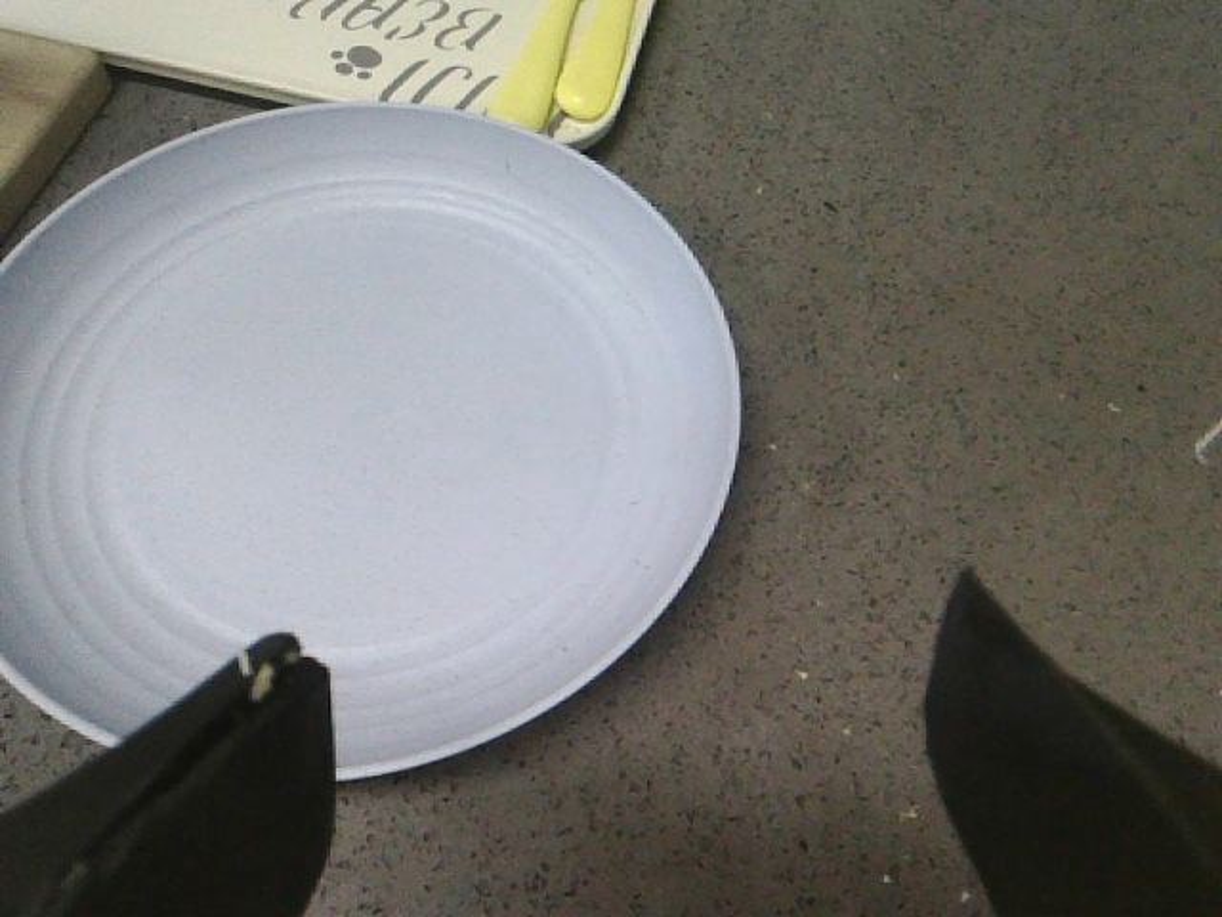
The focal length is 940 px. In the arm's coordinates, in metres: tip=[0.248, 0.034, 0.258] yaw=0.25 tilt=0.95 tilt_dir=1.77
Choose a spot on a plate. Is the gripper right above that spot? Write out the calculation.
Plate: at (371, 381)
Spot straight below the gripper: (596, 884)
Error right in the image ≈ -0.073 m
Error up in the image ≈ 0.149 m
Image right, in the arm's axes = (cos(yaw), sin(yaw)) = (cos(0.25), sin(0.25)) = (0.969, 0.247)
Image up, in the arm's axes = (-sin(yaw), cos(yaw)) = (-0.247, 0.969)
Move = error right × image right + error up × image up = -0.073 × (0.969, 0.247) + 0.149 × (-0.247, 0.969) = (-0.108, 0.126) m
Target = tip + move = (0.248, 0.034) + (-0.108, 0.126) = (0.140, 0.160) m
Length of the move = √((-0.108)² + 0.126²) = 0.166 m
Lined up (within 0.02 m)? 0.166 ≥ 0.02, so no
